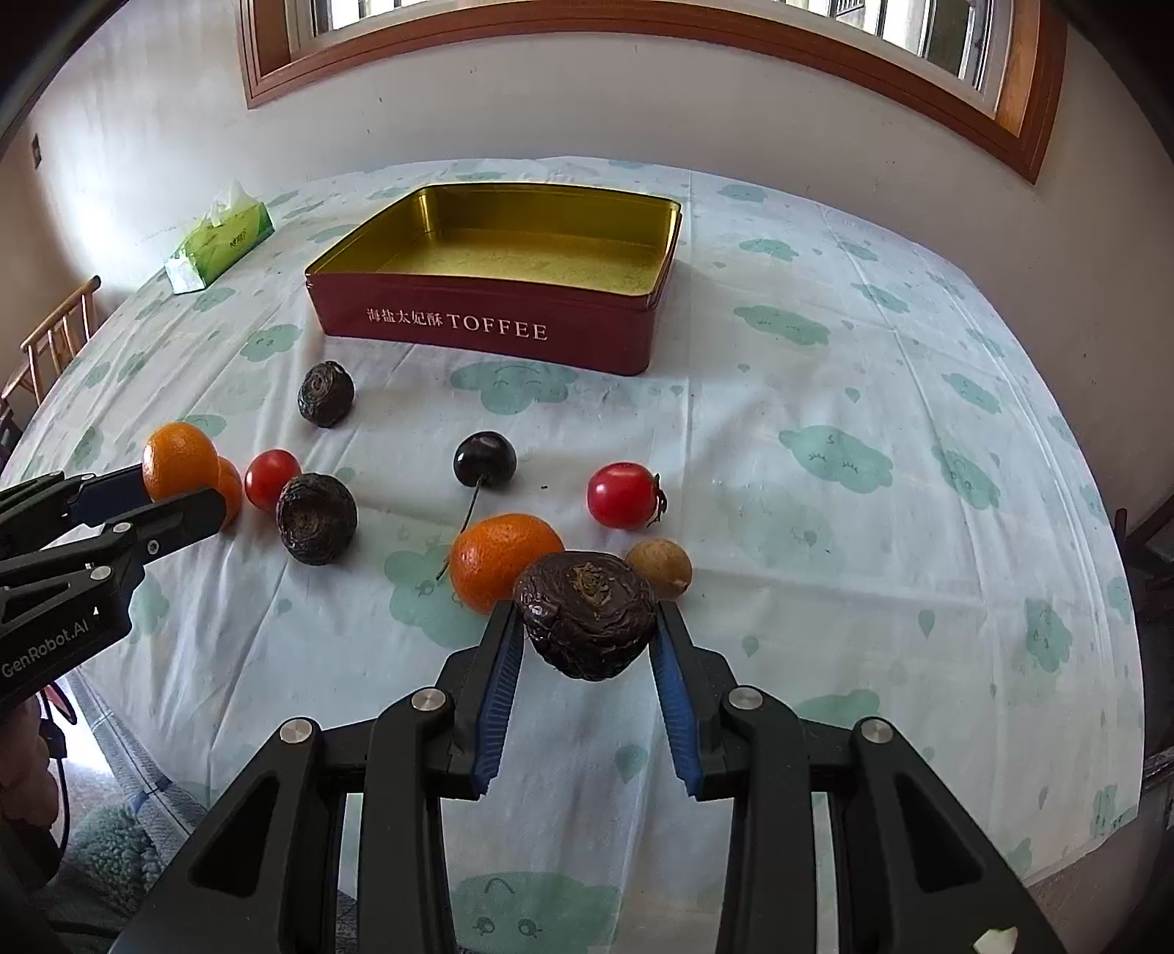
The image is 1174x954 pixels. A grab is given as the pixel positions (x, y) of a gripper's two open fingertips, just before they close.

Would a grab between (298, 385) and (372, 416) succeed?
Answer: Yes

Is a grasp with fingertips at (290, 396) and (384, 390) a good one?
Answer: Yes

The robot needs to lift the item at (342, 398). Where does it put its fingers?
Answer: [[288, 427], [370, 377]]

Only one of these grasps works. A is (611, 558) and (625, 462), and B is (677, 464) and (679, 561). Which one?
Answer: A

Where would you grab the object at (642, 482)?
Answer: [[540, 502], [708, 516]]

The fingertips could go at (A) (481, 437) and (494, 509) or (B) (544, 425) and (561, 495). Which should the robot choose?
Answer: A

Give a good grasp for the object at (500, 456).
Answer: [[423, 506], [546, 440]]

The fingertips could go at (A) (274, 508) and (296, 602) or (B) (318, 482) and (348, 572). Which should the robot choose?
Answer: B

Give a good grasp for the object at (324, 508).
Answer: [[279, 575], [371, 485]]

